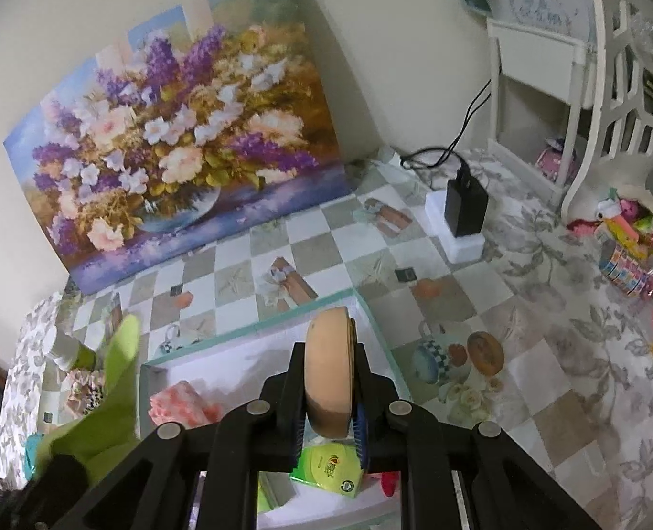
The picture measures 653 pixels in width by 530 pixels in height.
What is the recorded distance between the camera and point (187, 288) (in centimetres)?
41.4

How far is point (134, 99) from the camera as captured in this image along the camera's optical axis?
0.319 metres

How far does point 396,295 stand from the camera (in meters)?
0.333

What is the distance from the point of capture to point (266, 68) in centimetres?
34.5

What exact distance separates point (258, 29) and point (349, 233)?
0.333 m

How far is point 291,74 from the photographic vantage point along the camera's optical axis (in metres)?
0.357

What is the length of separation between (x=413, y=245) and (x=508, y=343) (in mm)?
176

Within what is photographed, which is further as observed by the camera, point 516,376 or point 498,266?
point 498,266

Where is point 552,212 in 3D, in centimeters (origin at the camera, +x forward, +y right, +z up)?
(36.8, 36.6, 8.8)

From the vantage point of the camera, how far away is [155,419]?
0.638ft

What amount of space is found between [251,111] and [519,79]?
18.57 inches

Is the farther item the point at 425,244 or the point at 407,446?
the point at 425,244

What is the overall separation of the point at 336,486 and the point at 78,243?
0.577 meters

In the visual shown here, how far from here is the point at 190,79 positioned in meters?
0.327

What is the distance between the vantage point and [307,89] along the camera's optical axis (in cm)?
37.3

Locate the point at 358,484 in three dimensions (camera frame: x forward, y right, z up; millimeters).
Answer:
(193, 27, -182)

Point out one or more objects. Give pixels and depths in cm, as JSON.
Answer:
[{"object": "tan sponge puff", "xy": [328, 372], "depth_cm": 8.6}, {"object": "partly filled tray", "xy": [248, 332], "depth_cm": 32.1}]

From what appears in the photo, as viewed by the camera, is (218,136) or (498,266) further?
(218,136)
